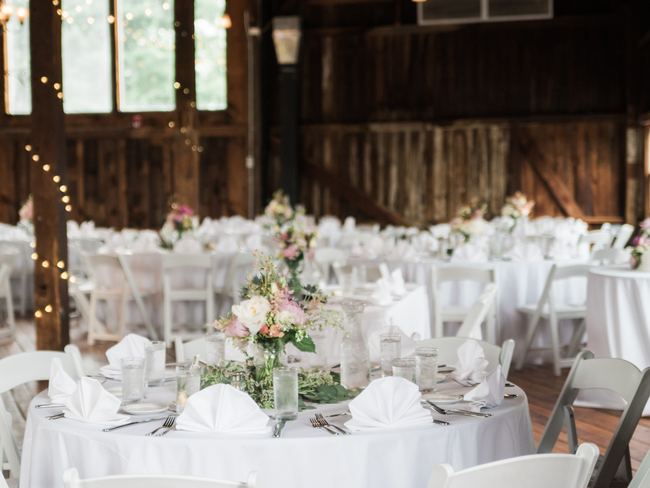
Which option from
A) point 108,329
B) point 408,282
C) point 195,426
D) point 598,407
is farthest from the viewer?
point 108,329

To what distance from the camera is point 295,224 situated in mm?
8025

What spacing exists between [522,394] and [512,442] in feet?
0.84

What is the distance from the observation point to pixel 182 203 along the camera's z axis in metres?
9.91

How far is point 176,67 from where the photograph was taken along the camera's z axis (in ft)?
32.5

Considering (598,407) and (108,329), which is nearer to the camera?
(598,407)

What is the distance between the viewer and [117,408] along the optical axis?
2515 millimetres

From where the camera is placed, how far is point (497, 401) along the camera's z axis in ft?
8.76

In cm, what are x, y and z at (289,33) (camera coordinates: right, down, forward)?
(-55, -325, 1210)

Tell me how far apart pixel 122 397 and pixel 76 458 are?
38 cm

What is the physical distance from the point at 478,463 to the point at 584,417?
2.94 metres

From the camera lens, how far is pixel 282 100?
42.2ft

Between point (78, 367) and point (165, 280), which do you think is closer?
point (78, 367)

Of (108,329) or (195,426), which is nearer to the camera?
(195,426)

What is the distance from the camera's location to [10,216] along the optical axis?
14.1 metres

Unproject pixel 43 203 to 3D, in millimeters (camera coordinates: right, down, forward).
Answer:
(-2173, -308, 5977)

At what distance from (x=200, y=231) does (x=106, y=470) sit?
7436 millimetres

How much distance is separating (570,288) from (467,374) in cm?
447

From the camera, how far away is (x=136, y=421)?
2508 mm

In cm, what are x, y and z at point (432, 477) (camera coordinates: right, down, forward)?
(25, 54, 186)

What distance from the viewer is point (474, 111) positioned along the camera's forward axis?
13.1 metres

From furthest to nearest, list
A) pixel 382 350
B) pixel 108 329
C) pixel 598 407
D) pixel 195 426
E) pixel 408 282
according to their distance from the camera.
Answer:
pixel 108 329
pixel 408 282
pixel 598 407
pixel 382 350
pixel 195 426

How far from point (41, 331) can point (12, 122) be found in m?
9.03
